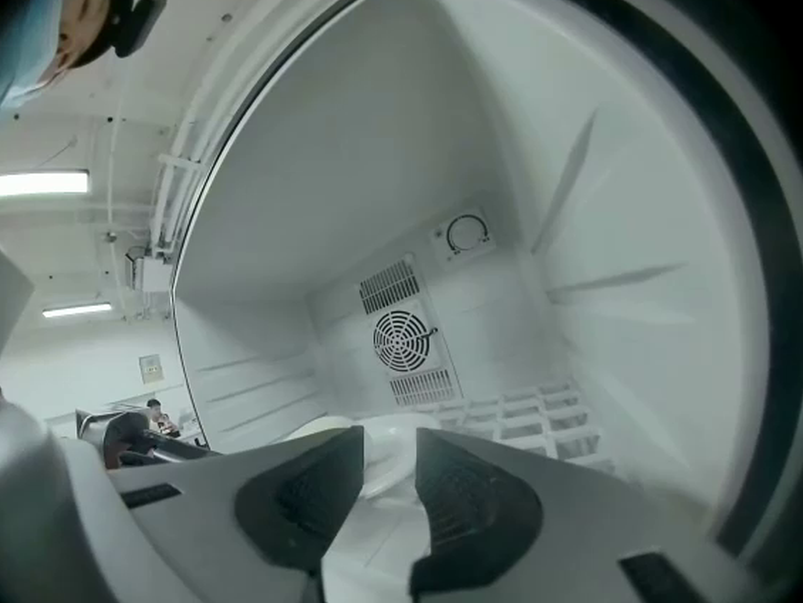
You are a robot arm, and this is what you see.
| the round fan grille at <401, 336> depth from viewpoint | 0.269 metres. |
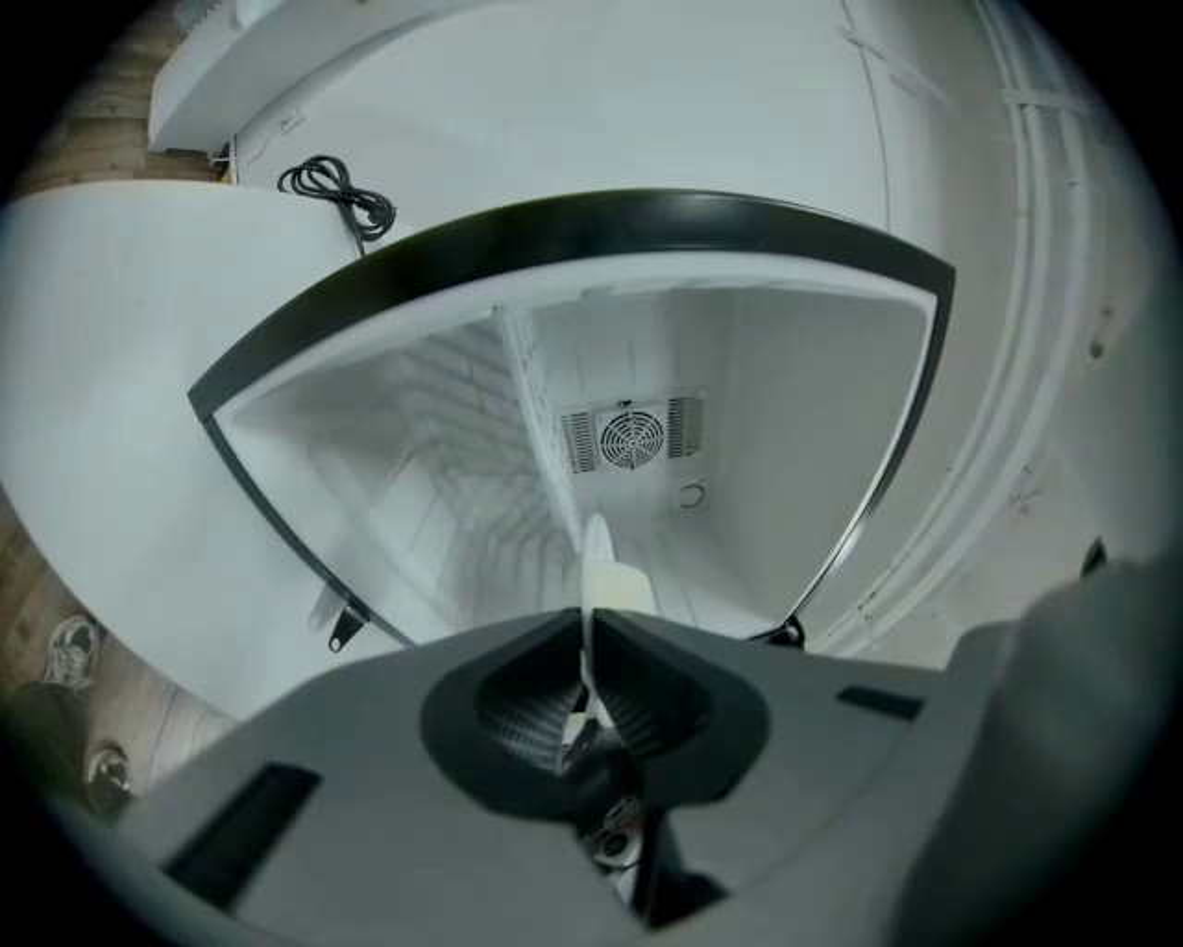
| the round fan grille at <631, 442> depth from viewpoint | 0.346 metres. |
